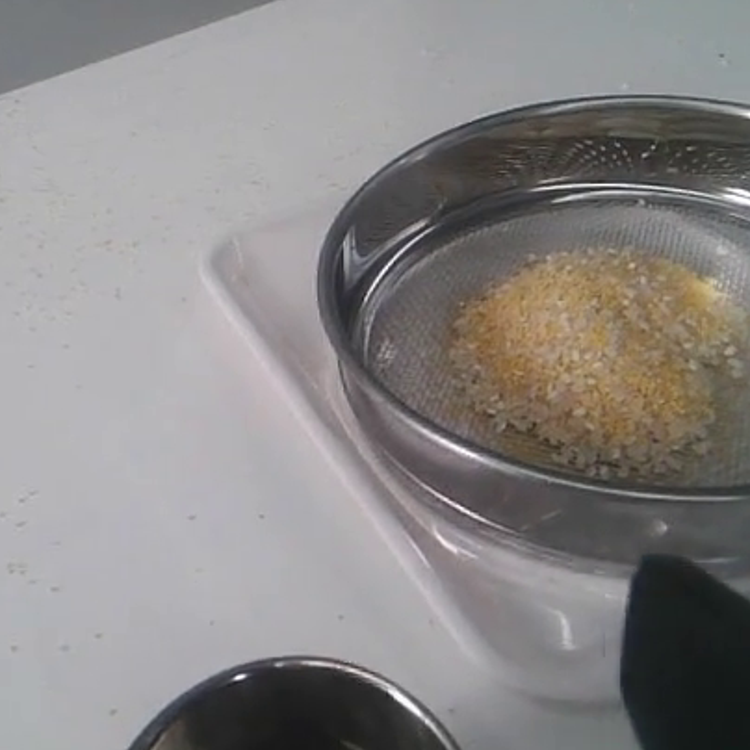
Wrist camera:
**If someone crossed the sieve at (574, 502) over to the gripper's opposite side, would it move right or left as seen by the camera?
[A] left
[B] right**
[A] left

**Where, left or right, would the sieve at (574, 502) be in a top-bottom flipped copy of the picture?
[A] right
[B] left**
[A] right

